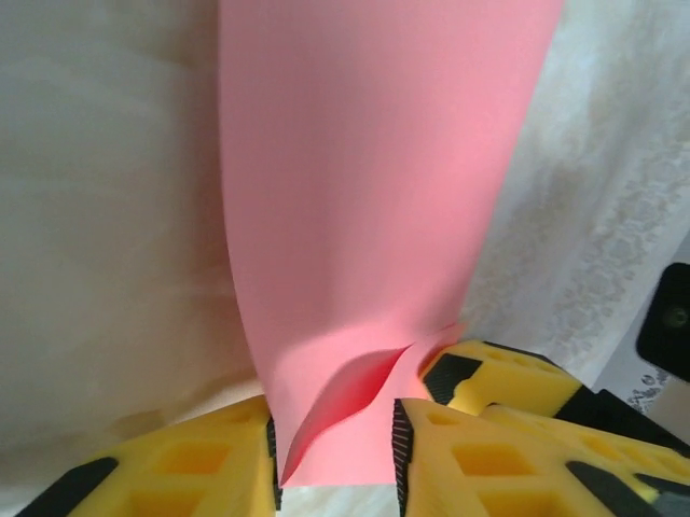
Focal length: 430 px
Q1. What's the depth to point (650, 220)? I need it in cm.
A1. I'd say 32.5 centimeters.

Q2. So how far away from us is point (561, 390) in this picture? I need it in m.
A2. That's 0.159 meters.

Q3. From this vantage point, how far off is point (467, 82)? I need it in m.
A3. About 0.101 meters.

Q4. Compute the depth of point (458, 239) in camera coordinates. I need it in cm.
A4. It's 13.3 centimeters away.

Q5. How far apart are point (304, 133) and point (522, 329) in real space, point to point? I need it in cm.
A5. The distance is about 19.0 centimeters.

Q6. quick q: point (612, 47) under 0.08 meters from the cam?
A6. No

